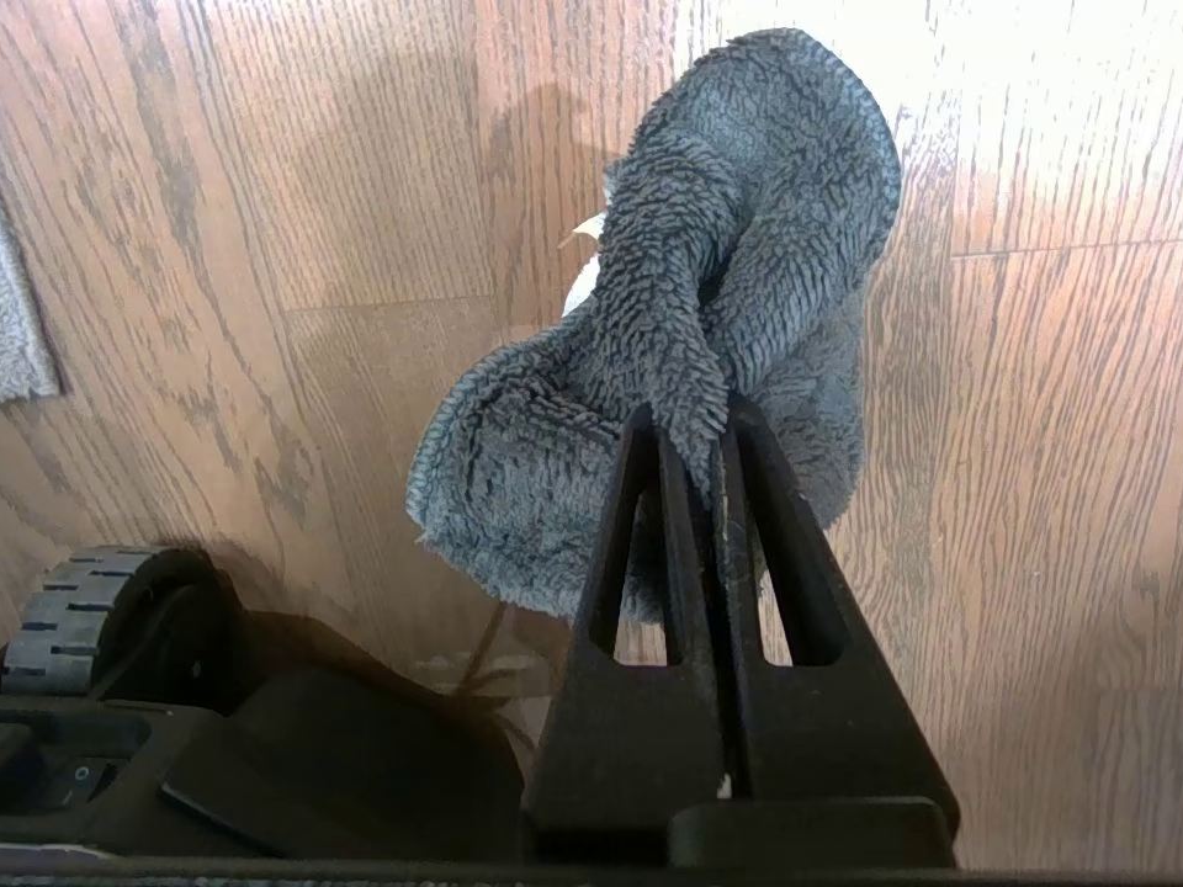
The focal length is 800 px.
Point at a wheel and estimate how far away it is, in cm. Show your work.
Position in the image: (99, 589)
Opposite edges: (52, 570), (125, 648)
Size in pixels = sqrt((125 - 52)^2 + (648 - 570)^2) = 107 px
True size: about 6.3 cm
Distance from the camera = focal length * true size / size in pixels = 800 * 6.3 / 107 = 47.1 cm
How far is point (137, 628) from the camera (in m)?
0.46
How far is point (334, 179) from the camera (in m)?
0.44
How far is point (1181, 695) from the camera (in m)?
0.56
